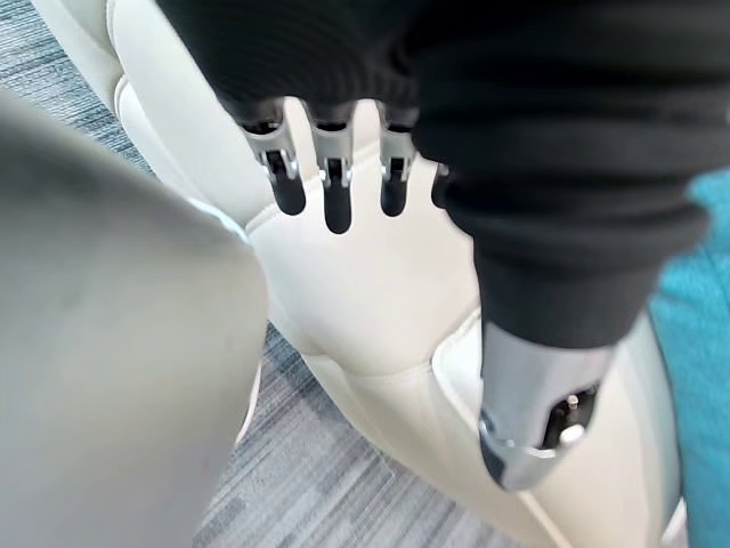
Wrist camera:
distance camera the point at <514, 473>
That's 8.6 centimeters.

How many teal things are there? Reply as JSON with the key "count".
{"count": 1}

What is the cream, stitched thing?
It looks like padded seating with a smooth, leather-like cover.

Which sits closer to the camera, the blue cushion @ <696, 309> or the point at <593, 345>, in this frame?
The point at <593, 345> is closer to the camera.

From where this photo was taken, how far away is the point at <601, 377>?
About 6.9 centimeters from the camera.

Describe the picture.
A black and silver robot hand hangs over cream padded seating, with a streaked grey floor below, a blurry grey surface on the left and teal fabric on the right.

